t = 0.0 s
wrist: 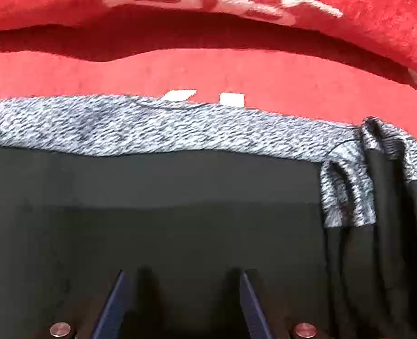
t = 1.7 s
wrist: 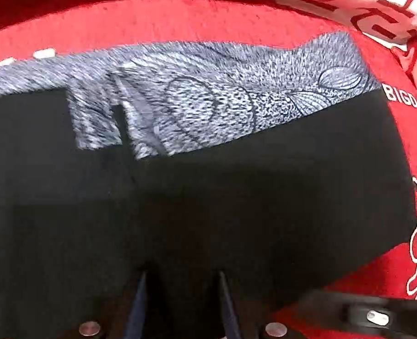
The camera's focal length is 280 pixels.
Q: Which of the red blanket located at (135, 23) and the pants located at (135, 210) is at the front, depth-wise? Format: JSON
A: {"result": "pants"}
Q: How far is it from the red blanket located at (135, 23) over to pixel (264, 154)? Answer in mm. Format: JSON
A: {"result_mm": 157}
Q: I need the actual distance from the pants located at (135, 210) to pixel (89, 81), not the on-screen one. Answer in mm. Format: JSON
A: {"result_mm": 82}
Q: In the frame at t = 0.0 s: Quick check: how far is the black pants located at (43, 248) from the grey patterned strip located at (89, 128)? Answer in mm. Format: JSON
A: {"result_mm": 70}
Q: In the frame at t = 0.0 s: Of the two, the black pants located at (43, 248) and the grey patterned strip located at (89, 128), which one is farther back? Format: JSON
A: {"result": "grey patterned strip"}
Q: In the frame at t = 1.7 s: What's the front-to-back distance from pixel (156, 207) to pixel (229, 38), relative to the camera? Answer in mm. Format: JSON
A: {"result_mm": 103}
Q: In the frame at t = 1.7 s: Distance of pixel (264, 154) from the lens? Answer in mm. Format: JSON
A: {"result_mm": 171}
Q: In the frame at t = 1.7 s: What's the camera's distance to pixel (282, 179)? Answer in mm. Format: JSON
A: {"result_mm": 172}
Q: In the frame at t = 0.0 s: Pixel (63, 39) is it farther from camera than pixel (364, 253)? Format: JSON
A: {"result": true}
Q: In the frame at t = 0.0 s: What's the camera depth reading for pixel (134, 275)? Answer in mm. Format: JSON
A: {"result_mm": 131}
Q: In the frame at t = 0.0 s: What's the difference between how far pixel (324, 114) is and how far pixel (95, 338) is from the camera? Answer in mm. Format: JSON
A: {"result_mm": 146}
